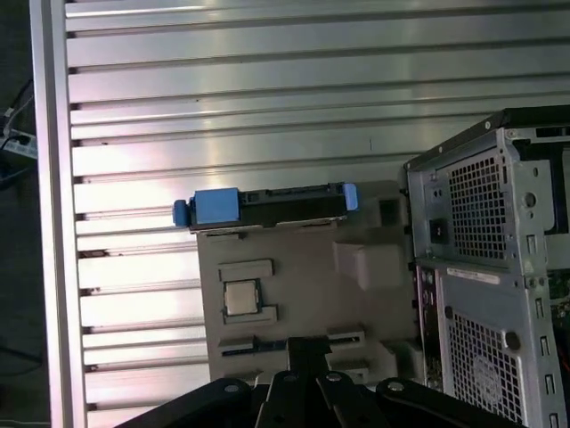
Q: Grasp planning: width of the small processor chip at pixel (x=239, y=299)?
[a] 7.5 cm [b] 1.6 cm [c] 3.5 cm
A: [c] 3.5 cm
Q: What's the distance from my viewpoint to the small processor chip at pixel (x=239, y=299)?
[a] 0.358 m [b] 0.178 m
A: [a] 0.358 m
